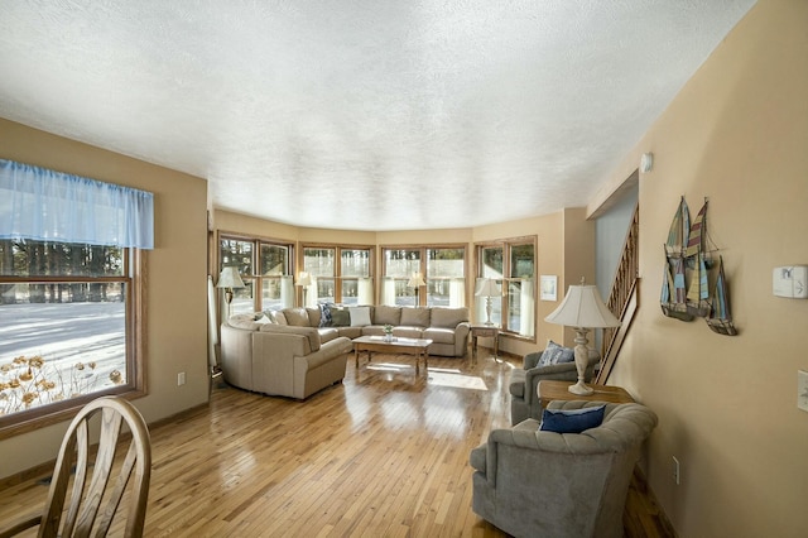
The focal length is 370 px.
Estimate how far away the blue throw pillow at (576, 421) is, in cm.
209.8
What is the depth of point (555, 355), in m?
3.733
